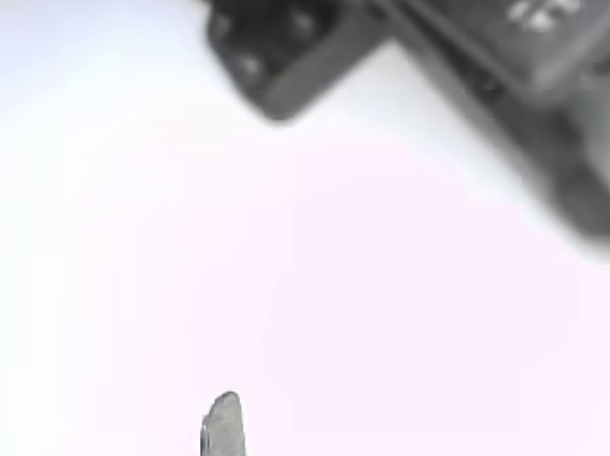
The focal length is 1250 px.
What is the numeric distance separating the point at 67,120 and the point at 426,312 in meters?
0.213

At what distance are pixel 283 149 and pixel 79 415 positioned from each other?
0.450 ft

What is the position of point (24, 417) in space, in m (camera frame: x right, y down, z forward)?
(-0.122, 0.079, 0.511)

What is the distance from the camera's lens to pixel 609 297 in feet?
1.328

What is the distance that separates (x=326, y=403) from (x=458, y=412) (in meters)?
0.052

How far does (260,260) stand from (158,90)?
0.105 meters

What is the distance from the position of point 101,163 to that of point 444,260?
17.7 centimetres

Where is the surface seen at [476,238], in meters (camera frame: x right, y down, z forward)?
(0.061, 0.004, 0.436)

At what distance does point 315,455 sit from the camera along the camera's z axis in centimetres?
43.8

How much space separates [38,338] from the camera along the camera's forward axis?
0.522 m

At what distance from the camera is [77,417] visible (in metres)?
0.496

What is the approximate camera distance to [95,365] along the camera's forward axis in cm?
50.1

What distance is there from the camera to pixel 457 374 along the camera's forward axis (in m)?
0.422

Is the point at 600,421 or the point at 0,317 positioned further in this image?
the point at 0,317

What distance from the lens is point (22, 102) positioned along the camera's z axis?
0.581 metres

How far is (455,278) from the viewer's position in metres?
0.435

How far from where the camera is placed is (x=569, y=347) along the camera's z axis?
0.406 metres

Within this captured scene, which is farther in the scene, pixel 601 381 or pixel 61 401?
pixel 61 401

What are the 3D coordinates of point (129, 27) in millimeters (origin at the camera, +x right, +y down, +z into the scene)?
(-83, -94, 560)

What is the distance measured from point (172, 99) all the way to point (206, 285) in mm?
91
